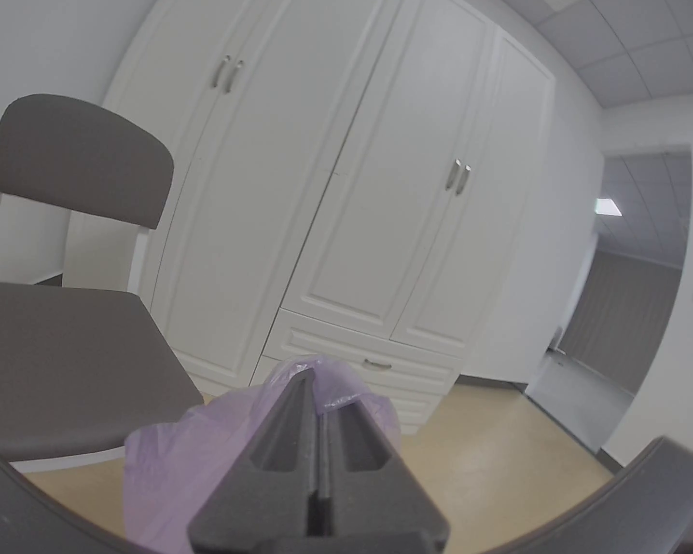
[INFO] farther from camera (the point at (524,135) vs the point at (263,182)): The point at (524,135).
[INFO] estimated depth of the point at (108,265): 59.7 cm.
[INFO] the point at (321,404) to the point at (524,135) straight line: 117.5 cm.
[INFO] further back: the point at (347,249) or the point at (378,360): The point at (378,360).
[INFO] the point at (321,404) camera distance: 7.3 cm.
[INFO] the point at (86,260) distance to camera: 56.9 cm.
